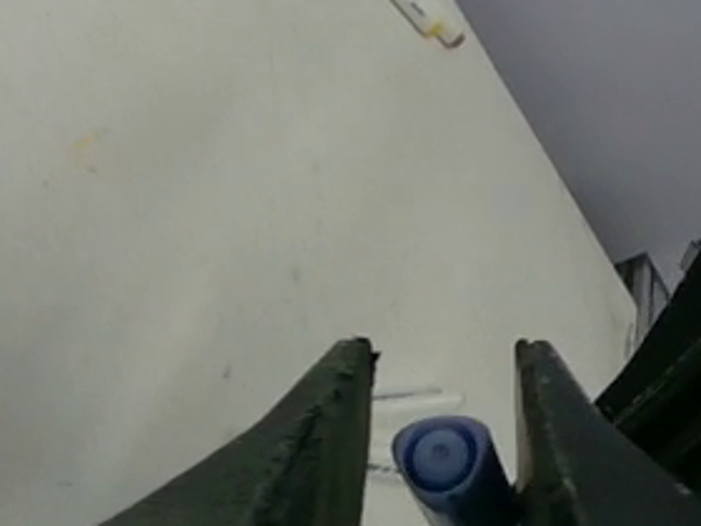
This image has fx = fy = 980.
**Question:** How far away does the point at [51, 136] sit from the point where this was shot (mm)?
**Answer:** 319 mm

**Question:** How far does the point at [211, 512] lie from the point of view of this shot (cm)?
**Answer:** 8.7 cm

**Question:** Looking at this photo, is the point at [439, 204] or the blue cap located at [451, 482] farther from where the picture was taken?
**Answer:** the point at [439, 204]

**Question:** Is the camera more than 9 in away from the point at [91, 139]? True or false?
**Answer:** true

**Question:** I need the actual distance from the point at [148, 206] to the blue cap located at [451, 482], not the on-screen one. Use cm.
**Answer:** 24.1 cm

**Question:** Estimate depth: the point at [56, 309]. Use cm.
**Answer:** 29.9 cm

